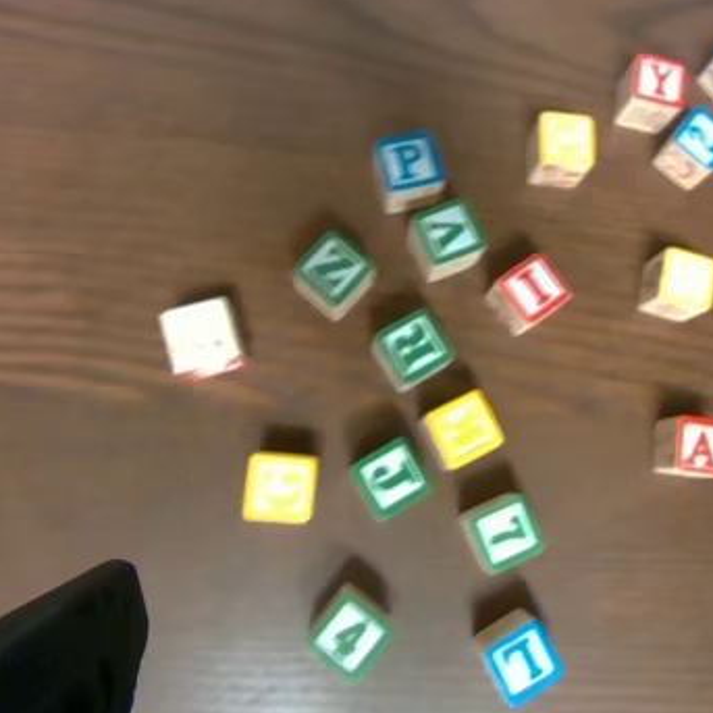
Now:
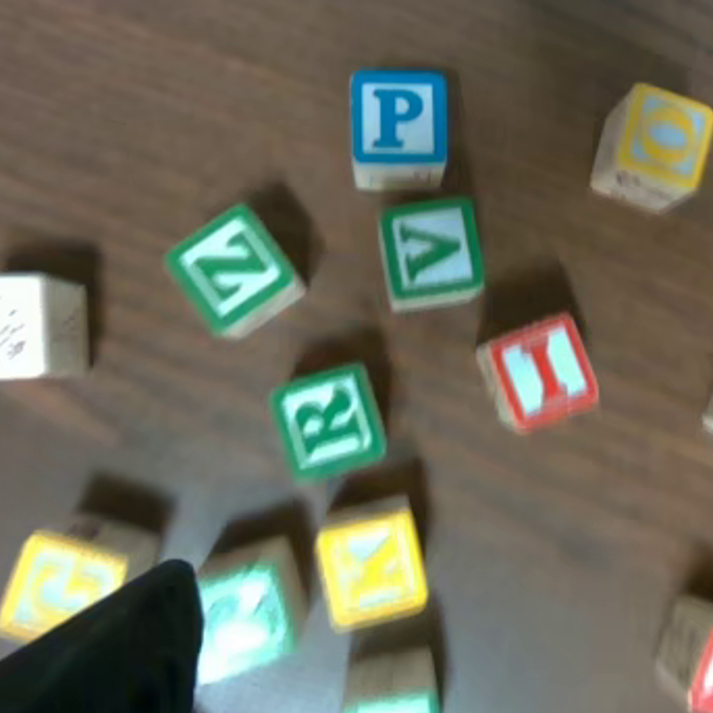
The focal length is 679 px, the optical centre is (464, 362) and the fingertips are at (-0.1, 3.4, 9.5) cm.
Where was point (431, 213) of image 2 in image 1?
[443, 211]
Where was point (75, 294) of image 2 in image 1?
[234, 312]
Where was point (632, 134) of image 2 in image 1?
[547, 141]
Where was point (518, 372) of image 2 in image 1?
[519, 291]
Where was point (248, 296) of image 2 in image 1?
[348, 281]
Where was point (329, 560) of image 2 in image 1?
[435, 430]
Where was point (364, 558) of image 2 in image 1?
[457, 424]
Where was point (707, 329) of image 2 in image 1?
[624, 251]
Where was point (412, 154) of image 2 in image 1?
[423, 180]
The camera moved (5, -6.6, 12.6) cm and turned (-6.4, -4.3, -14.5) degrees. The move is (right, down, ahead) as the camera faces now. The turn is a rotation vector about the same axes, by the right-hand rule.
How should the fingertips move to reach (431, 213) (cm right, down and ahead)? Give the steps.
In image 1: (443, 211)
Lens distortion: small
With the camera's turn undone = (443, 211) rotated by (6.4, 4.3, 14.5) degrees = (543, 135)
Disparity in x = 543 - 431 = 112 px
Pixels from centre = 543 - 464 = 79 px
Depth = (focal length × move right - pixels from centre × move ahead) / disparity = (679 × 5 - 79 × 12.6) / 112 = (3395 - 995.4) / 112 = 2399.6 / 112 = 21.4 cm
Right of the camera = (x - centre x) × depth / focal length = (431 - 464) × 21.4 / 679 = -1.0 cm
Down from the camera = (y - centre y) × depth / focal length = (213 - 362) × 21.4 / 679 = -4.7 cm
From the fingertips = (right, down, depth) - fingertips = (-1.0, -4.7, 21.4) - (-0.1, 3.4, 9.5) = (-0.9, -8.1, 11.9) cm
Is that point where the fingertips would close? no
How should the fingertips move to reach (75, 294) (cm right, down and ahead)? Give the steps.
In image 1: (234, 312)
Lens distortion: small
With the camera's turn undone = (234, 312) rotated by (6.4, 4.3, 14.5) degrees = (314, 188)
Disparity in x = 314 - 75 = 239 px
Pixels from centre = 314 - 464 = -150 px
Depth = (focal length × move right - pixels from centre × move ahead) / disparity = (679 × 5 - (-150) × 12.6) / 239 = (3395 - (-1890)) / 239 = 5285 / 239 = 22.1 cm
Right of the camera ≈ -12.8 cm
Down from the camera ≈ -2.3 cm
From the fingertips = (right, down, depth) - fingertips = (-12.8, -2.3, 22.1) - (-0.1, 3.4, 9.5) = (-12.7, -5.7, 12.6) cm
Is that point where the fingertips would close? no
